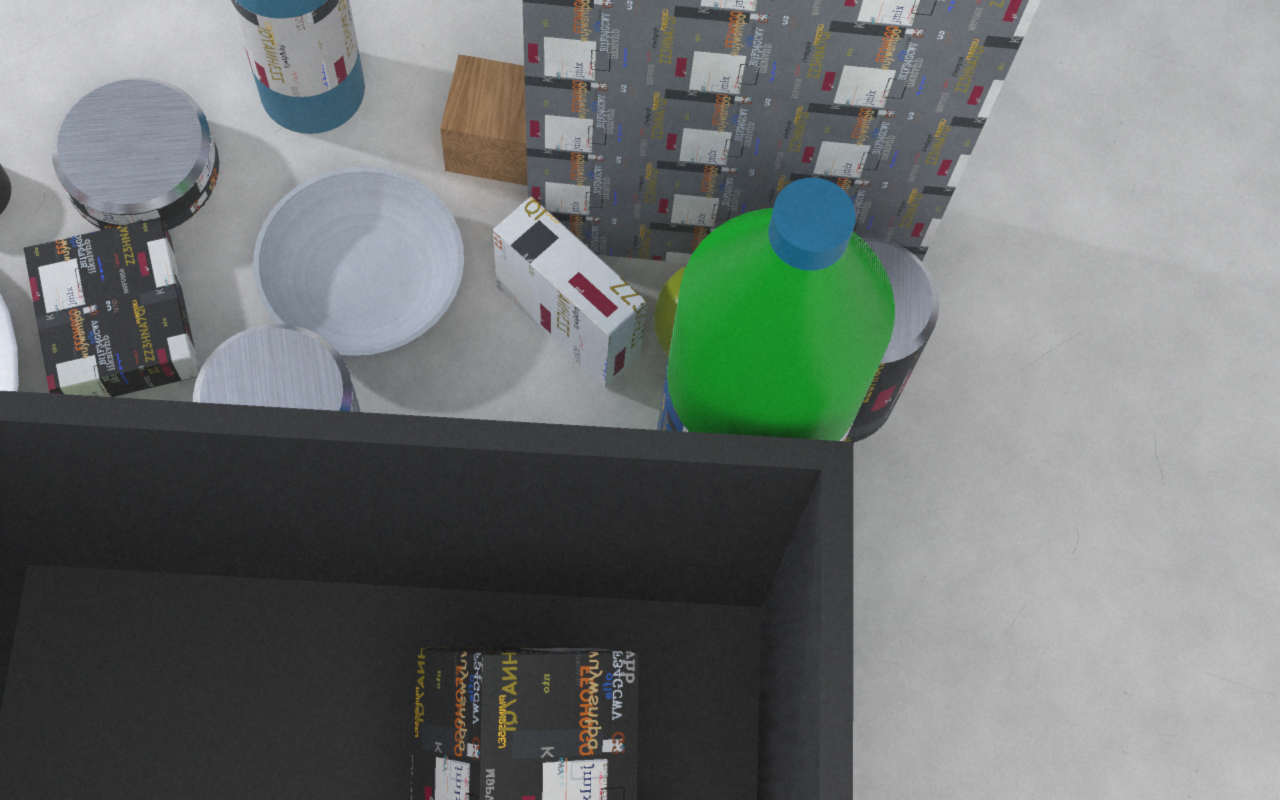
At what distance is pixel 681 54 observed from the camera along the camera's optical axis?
2.521ft

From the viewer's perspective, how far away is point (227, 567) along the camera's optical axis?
86.8 cm

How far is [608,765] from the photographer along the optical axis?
2.471 ft

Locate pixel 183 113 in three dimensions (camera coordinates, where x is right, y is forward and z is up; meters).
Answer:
(-0.249, 0.943, 0.156)

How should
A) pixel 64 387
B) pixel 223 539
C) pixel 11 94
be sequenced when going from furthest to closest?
pixel 11 94 → pixel 64 387 → pixel 223 539

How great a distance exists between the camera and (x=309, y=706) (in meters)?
0.861

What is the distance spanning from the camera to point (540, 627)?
0.881 metres

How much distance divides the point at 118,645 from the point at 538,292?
0.909 feet

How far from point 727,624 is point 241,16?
399mm

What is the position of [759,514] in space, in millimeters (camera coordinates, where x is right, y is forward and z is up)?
(52, 747, -49)

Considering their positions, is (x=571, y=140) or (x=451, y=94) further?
(x=451, y=94)

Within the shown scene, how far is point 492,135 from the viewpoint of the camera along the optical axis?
93.3 cm

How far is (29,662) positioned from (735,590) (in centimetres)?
35.4

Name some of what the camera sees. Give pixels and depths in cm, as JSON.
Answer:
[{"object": "cube", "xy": [486, 121], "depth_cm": 93.6}, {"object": "box", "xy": [568, 291], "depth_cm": 87.5}]

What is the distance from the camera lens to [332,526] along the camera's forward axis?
793 millimetres

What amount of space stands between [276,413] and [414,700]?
0.536 ft

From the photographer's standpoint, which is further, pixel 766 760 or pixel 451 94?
pixel 451 94

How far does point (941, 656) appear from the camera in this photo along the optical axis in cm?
88.9
